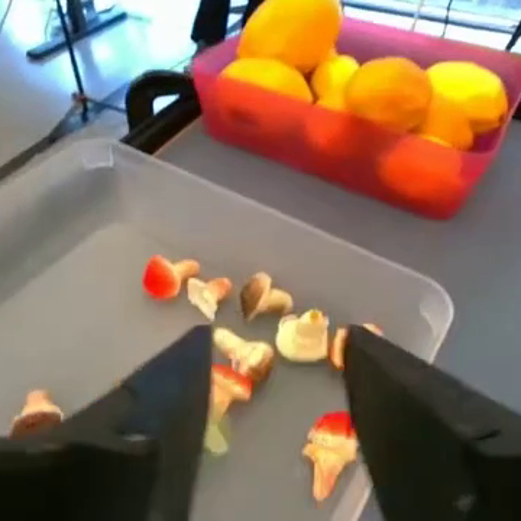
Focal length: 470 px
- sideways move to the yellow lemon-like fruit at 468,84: right by 179mm
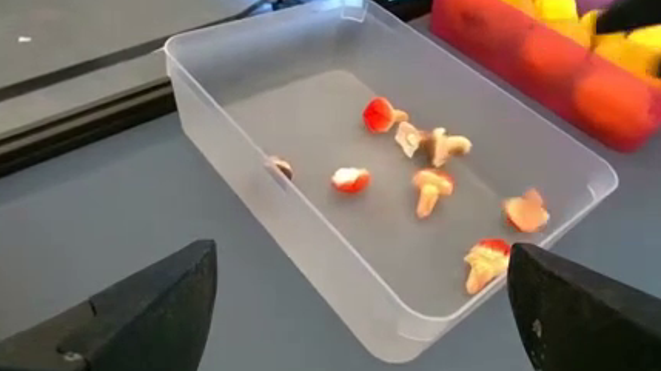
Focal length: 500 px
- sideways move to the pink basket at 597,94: right by 239mm
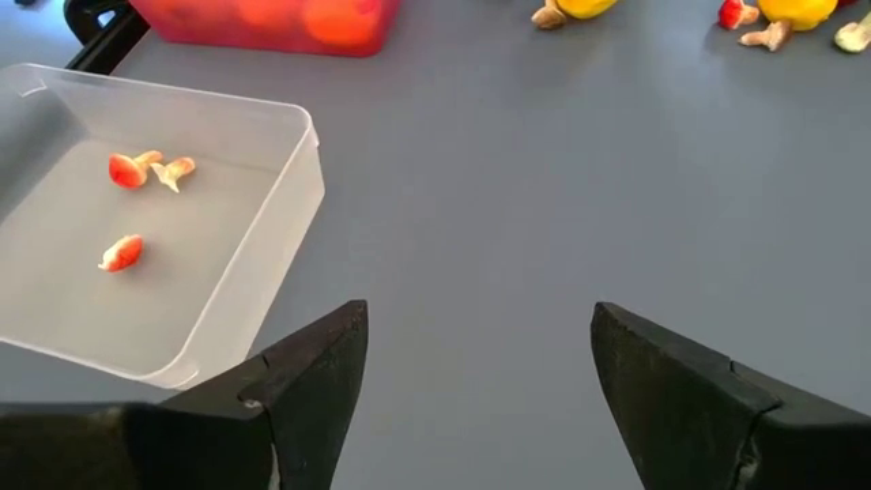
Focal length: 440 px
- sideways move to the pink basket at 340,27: left by 99mm
